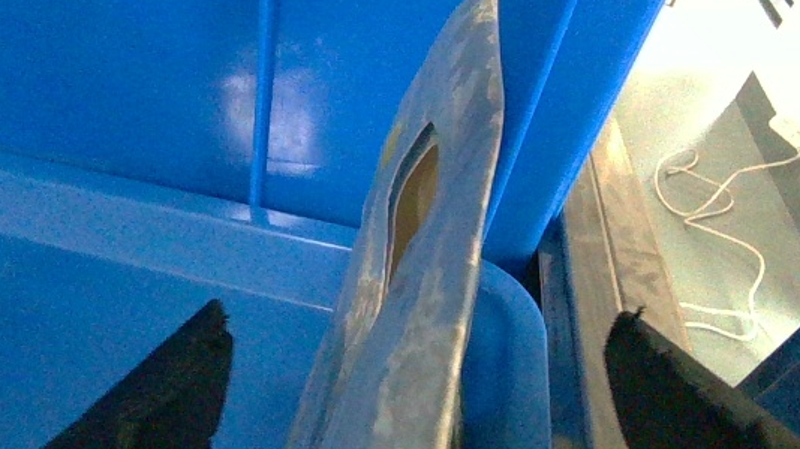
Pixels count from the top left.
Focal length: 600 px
Question: tcp to the shallow blue plastic tray at [50, 271] along the approach axis, how far
A: 12.1 centimetres
B: 6.3 centimetres
Answer: A

Question: Is the target, the shallow blue plastic tray at [50, 271], left or right of where the fingers are?
A: right
B: left
Answer: B

